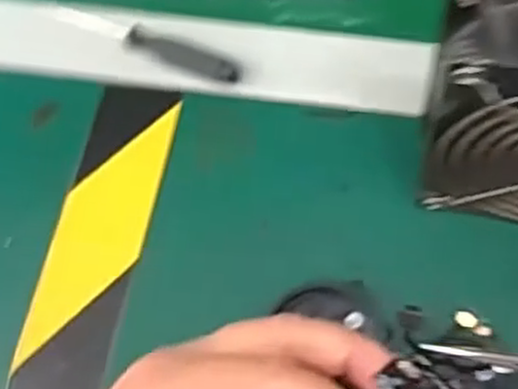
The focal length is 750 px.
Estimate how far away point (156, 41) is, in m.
0.37
